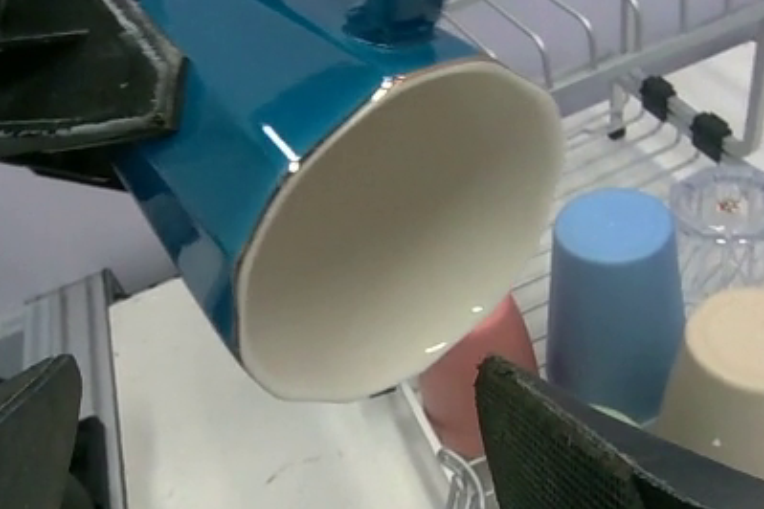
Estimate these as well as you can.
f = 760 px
Operator: Scanning the photo from left to right, which object comes up first: the beige tumbler located at [751, 395] or the blue tumbler located at [615, 280]?
Robot: The blue tumbler
Operator: If you number the objects in this photo along a horizontal line so that the dark blue mug gets a smaller number than the beige tumbler located at [751, 395], do you start counting from the left or right?
Robot: Left
Operator: If the gripper always grabs whichever remaining object is closest to the camera, would it grab the dark blue mug later than the blue tumbler located at [615, 280]?
Robot: No
Operator: If this photo were mirrored by mistake, on which side of the blue tumbler located at [615, 280] would the dark blue mug appear, left or right?
Robot: Right
Operator: A robot ignoring depth compares the image sizes of the blue tumbler located at [615, 280] and the dark blue mug. Would it overestimate or underestimate the true size of the dark blue mug relative to the blue tumbler located at [615, 280]?
Robot: Overestimate
